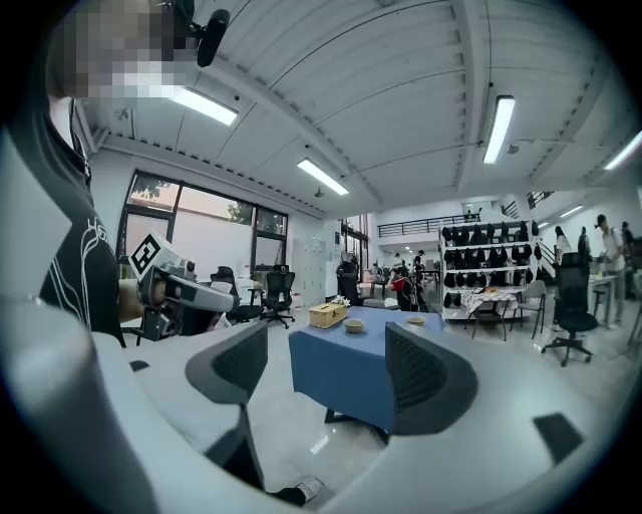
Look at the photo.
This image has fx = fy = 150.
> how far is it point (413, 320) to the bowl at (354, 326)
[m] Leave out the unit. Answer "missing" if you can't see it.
0.38
